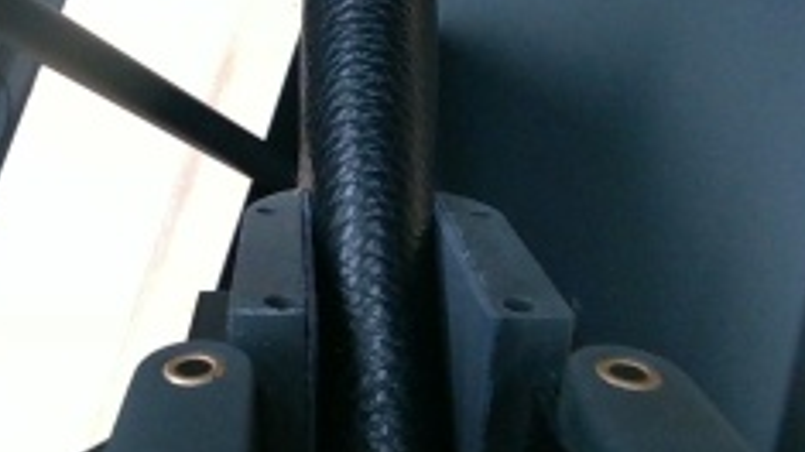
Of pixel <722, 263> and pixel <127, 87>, pixel <127, 87> is higher.
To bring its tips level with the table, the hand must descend 10.1 cm.
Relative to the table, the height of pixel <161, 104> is 8.3 cm.
